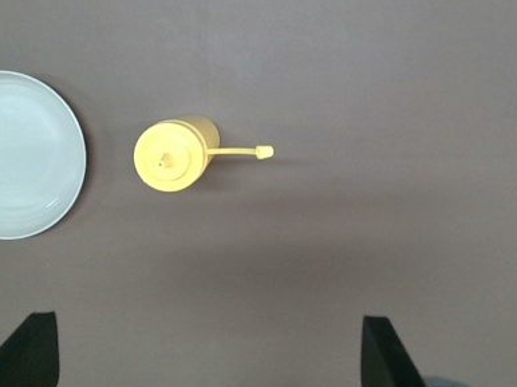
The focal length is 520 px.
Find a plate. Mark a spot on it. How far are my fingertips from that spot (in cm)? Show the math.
Where the fingertips would meet: at (214, 328), depth ≈ 16.4 cm
Plate: at (2, 154), depth ≈ 62.3 cm
Forward = object depth - fingertip depth = 62.3 - 16.4 = 45.9 cm
Right of the fingertips ≈ -28.7 cm
Down from the fingertips ≈ -4.2 cm
Distance = sqrt(forward^2 + right^2 + down^2) = sqrt(45.9^2 + (-28.7)^2 + (-4.2)^2) = 54.3 cm
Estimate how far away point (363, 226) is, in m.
0.623
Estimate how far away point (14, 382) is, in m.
0.122
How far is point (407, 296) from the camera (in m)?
0.629
